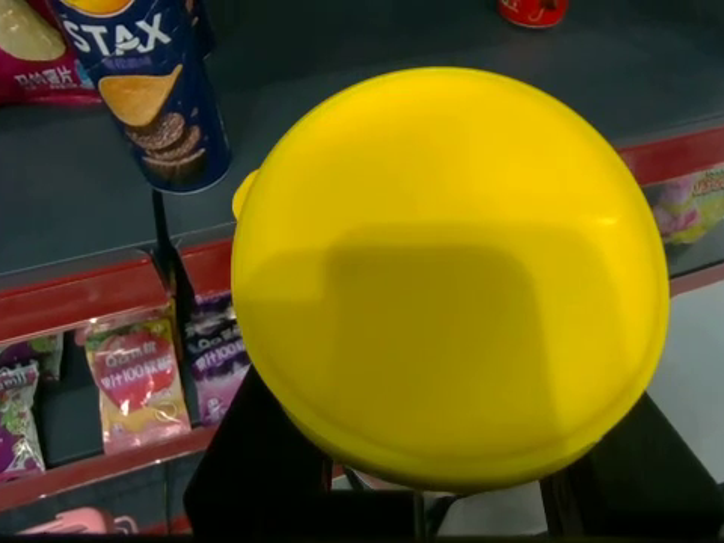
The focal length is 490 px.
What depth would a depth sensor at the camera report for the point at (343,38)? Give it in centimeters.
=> 44.6
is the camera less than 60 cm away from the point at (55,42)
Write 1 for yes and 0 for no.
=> 1
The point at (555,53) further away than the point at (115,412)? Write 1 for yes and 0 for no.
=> 0
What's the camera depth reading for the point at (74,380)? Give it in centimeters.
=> 70.4
